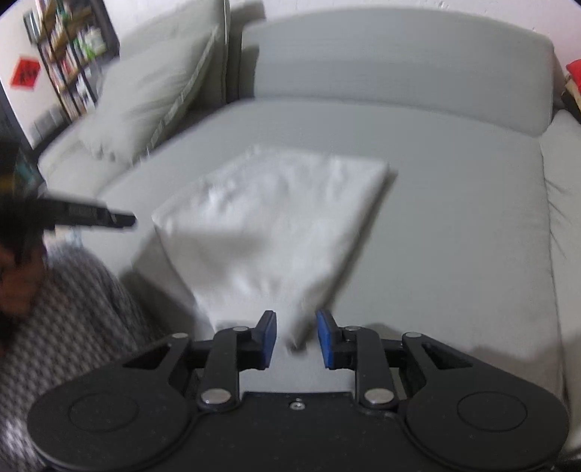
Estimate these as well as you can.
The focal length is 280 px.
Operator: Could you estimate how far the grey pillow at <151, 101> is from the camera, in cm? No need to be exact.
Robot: Somewhere near 67 centimeters.
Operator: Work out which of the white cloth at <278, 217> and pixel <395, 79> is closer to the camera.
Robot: Looks like the white cloth at <278, 217>.
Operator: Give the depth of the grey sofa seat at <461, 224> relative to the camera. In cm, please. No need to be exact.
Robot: 30 centimeters, roughly.
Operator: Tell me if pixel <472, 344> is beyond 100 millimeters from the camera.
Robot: Yes
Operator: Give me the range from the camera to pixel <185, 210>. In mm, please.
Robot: It's about 391 millimeters away.
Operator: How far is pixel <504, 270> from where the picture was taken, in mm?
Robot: It's roughly 235 millimeters from the lens.
